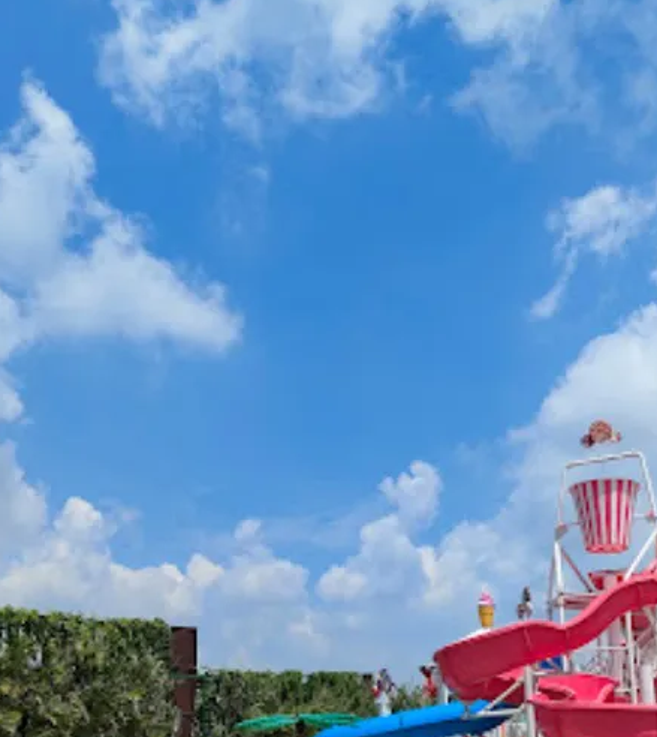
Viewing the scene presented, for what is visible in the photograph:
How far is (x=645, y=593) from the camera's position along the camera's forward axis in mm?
23478

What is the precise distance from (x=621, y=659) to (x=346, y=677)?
428 inches

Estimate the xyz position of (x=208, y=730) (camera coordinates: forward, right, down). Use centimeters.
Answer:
(2937, -286, 864)

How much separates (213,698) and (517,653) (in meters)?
9.41

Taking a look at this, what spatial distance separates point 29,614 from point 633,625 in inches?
524

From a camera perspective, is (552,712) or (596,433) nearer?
(552,712)

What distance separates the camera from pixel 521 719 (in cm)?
2728

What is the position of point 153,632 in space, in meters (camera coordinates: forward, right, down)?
(26.30, -3.72, 5.63)

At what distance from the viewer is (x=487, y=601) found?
2836 centimetres

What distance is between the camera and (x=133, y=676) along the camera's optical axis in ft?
83.8

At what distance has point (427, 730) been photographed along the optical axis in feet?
77.9

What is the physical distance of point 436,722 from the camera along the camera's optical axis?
23700 millimetres

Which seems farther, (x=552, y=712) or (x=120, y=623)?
(x=120, y=623)

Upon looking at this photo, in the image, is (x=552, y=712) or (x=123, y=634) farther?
(x=123, y=634)

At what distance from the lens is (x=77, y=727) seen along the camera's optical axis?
23767 mm

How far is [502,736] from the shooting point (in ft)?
91.2

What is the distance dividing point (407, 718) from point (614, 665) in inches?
204

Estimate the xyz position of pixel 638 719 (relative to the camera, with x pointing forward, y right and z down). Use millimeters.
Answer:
(20887, 5332, 6047)

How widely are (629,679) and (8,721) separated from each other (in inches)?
495

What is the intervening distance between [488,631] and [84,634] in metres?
7.90

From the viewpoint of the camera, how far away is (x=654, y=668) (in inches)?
967
